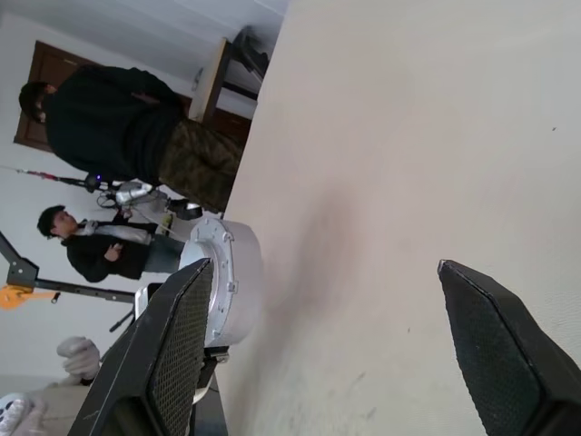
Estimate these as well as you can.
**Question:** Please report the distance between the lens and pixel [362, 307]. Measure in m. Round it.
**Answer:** 0.24 metres

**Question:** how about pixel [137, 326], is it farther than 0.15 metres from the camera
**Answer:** no

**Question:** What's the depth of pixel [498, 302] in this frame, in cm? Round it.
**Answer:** 8 centimetres

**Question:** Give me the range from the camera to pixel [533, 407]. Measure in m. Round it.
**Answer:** 0.06 metres

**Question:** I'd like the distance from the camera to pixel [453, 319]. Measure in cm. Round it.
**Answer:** 10 centimetres

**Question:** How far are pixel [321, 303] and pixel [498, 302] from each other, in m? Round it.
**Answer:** 0.21 metres

